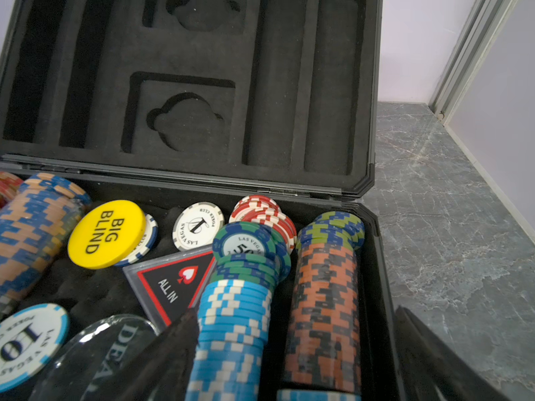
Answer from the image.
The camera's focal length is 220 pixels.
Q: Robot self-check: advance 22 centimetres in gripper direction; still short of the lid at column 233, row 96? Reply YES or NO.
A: NO
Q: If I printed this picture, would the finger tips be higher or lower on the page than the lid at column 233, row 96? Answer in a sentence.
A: In the picture, the finger tips appear lower than the lid at column 233, row 96.
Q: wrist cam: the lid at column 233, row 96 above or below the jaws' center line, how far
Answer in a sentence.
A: Measured in the wrist cam image, the lid at column 233, row 96's vertical distance from the end effector's aim line is 7.3 centimetres up.
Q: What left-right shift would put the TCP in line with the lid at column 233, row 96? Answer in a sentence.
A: The side offset from the fingertips to the lid at column 233, row 96 works out to 5.3 centimetres left.
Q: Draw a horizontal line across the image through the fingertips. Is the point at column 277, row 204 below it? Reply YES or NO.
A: NO.
